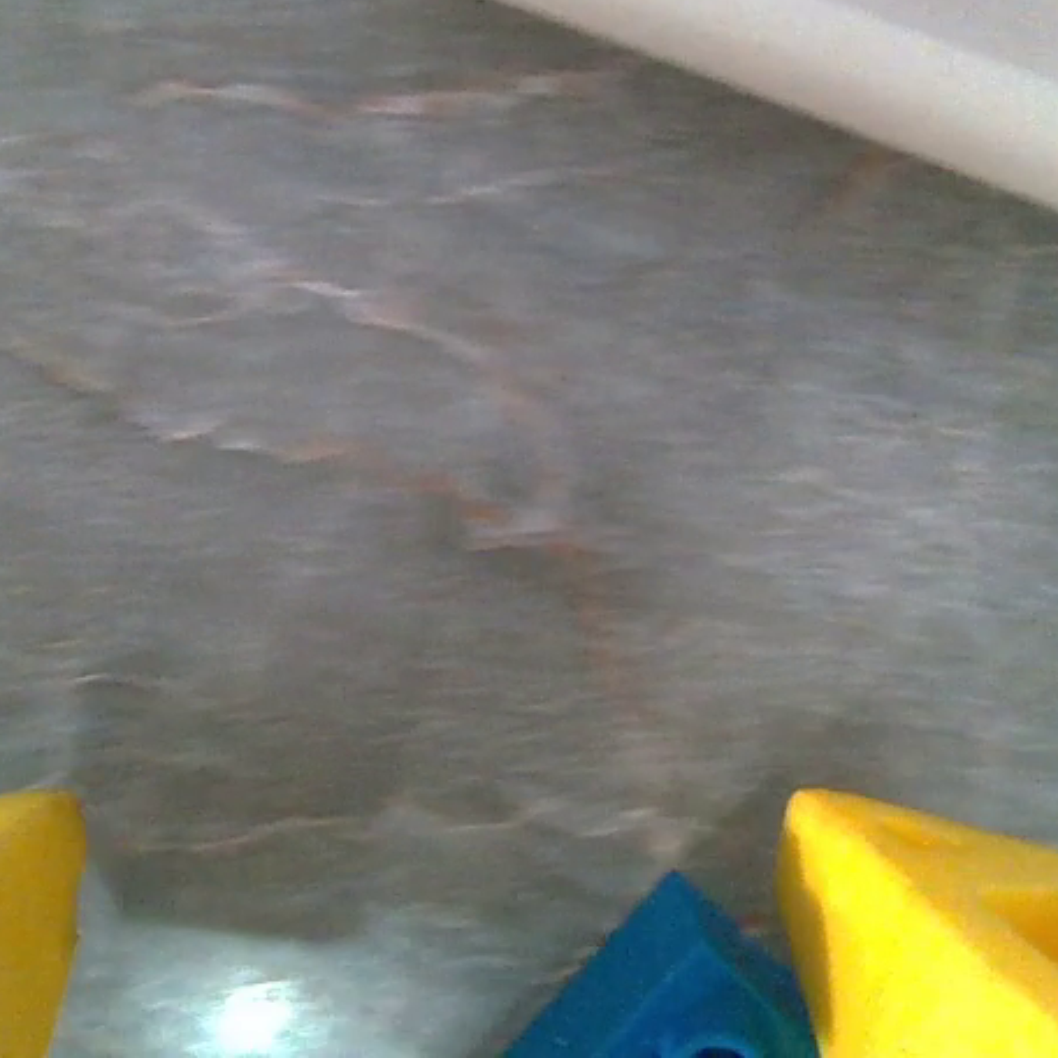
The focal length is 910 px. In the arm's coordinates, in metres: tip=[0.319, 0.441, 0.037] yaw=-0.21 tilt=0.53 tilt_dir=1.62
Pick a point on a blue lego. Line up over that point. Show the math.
Blue lego: pixel (664, 994)
Going straight down, the gripper lands at: (450, 795)
Error right in the picture: about 0.023 m
Error up in the picture: about -0.015 m
Picture right, in the arm's axes = (cos(yaw), sin(yaw)) = (cos(-0.21), sin(-0.21)) = (0.978, -0.208)
Picture up, in the arm's axes = (-sin(yaw), cos(yaw)) = (0.208, 0.978)
Move = error right * picture right + error up * picture up = 0.023 * (0.978, -0.208) + (-0.015) * (0.208, 0.978) = (0.019, -0.019) m
New position = tip + move = (0.319, 0.441) + (0.019, -0.019) = (0.338, 0.422) m
Length of the move = sqrt(0.019^2 + (-0.019)^2) = 0.027 m
Lined up already (within 0.02 m)? 0.027 >= 0.02, so no
